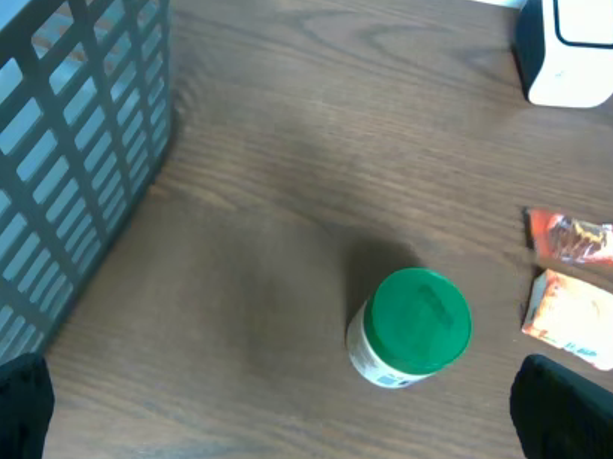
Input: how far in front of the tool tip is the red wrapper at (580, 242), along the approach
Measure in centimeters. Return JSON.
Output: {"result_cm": 31}
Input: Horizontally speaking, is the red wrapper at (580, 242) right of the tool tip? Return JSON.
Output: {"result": true}
